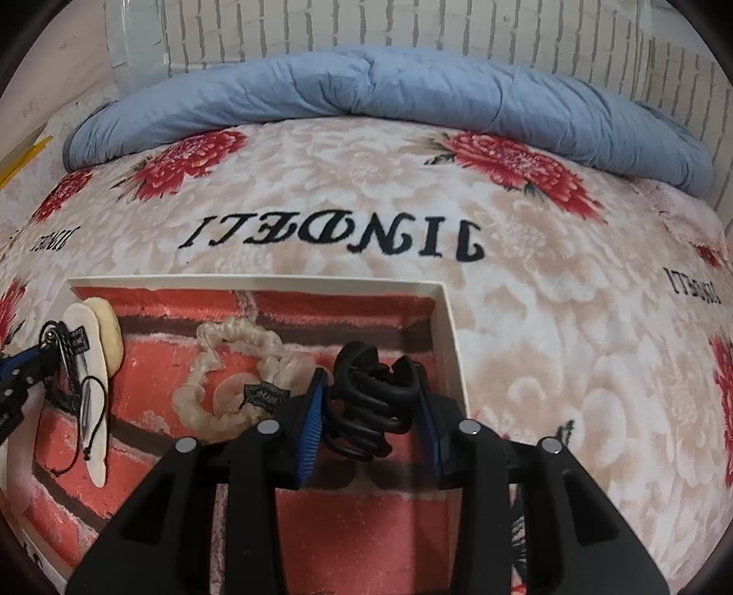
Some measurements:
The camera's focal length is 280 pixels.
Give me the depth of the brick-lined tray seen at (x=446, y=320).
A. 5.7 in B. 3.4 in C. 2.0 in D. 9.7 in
A.
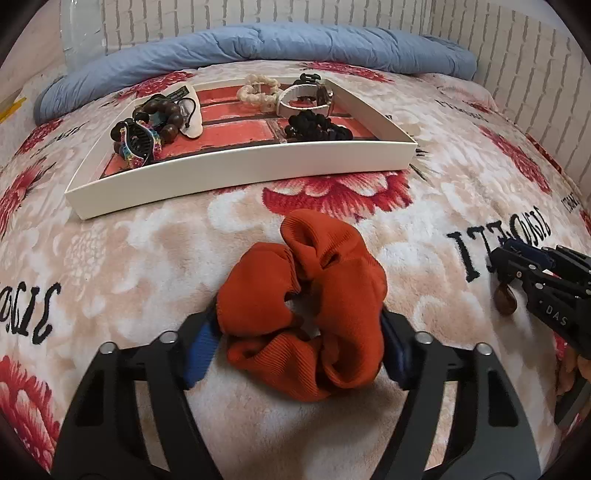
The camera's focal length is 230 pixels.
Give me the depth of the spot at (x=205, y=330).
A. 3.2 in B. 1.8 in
A.
